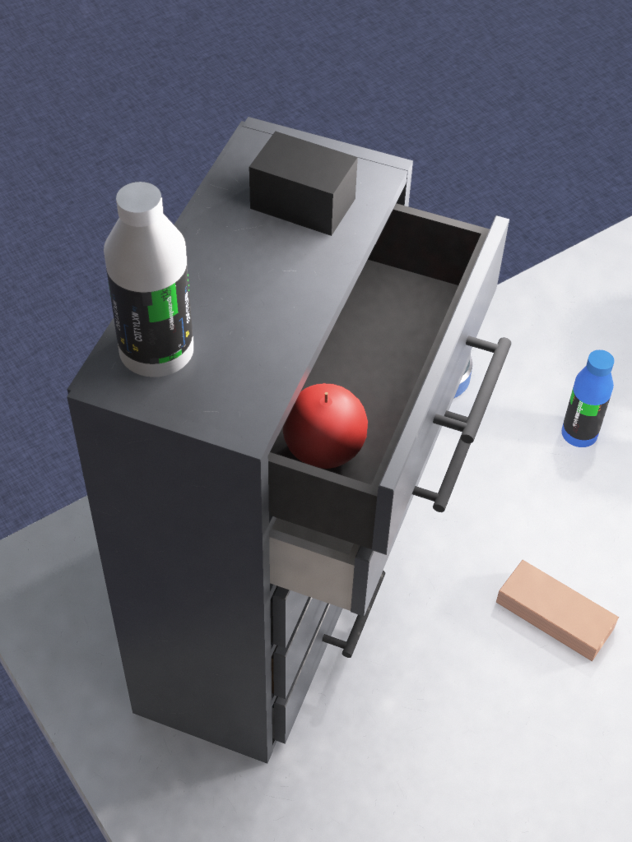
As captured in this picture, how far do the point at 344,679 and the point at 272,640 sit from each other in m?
0.249

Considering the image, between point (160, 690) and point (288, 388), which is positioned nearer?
point (288, 388)

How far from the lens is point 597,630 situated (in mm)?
1431

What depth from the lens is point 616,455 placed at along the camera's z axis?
5.286ft

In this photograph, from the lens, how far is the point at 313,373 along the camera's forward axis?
1.117m

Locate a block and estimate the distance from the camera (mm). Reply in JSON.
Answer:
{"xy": [303, 182], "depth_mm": 1047}

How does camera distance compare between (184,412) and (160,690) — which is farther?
(160,690)

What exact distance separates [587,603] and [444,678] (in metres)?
0.181

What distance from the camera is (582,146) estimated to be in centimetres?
332.9

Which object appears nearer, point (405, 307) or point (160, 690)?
point (405, 307)

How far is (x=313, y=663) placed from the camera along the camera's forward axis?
54.12 inches

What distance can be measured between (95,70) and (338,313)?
2.654 meters

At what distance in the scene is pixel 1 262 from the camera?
303.8 centimetres

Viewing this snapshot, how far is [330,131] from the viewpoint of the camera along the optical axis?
131.77 inches

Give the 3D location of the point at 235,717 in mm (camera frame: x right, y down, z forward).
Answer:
(-79, 294, 1298)

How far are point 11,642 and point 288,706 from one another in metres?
0.338

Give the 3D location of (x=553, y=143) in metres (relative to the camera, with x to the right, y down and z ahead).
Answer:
(0.604, -0.706, 3.335)

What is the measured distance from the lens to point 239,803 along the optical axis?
1331 mm
